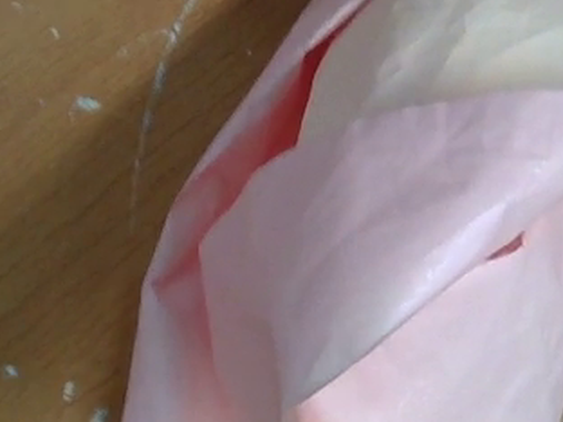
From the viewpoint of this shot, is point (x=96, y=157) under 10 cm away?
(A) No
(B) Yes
(A)
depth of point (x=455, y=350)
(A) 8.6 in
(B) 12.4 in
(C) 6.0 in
(C)
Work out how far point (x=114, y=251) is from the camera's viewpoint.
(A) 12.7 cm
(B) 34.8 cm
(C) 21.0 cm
(C)
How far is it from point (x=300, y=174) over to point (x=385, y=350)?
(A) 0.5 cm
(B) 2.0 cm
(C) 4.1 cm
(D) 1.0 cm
(C)
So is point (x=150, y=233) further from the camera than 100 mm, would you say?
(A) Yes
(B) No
(A)
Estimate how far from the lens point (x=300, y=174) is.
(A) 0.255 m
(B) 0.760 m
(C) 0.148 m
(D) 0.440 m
(C)
